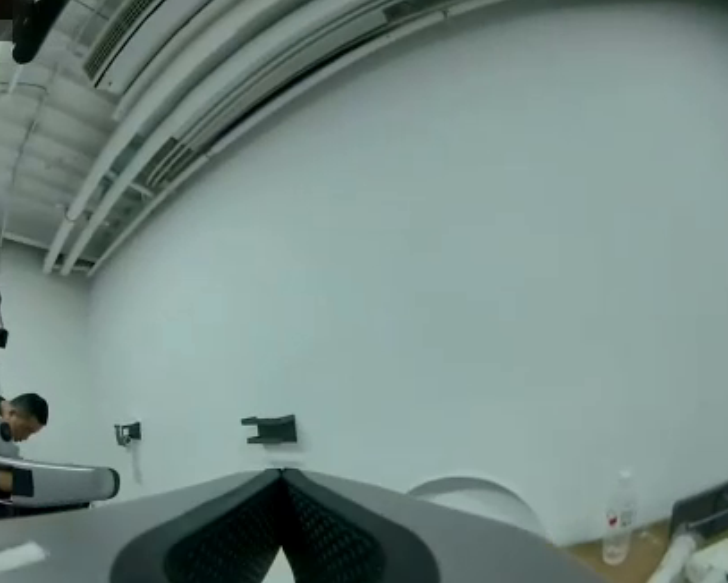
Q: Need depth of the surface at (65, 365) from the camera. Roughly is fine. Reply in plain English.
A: The surface at (65, 365) is at a depth of 1.3 m.
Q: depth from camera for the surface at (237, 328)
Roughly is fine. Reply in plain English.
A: In this image, the depth of the surface at (237, 328) is roughly 1.0 m.
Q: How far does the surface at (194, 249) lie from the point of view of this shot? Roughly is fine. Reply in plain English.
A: Seen from the camera, the surface at (194, 249) lies at a depth of 1.2 m.
